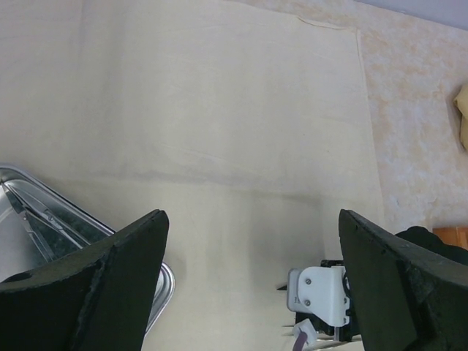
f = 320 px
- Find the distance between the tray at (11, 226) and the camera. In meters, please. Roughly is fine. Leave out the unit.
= 0.35
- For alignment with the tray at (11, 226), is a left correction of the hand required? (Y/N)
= Y
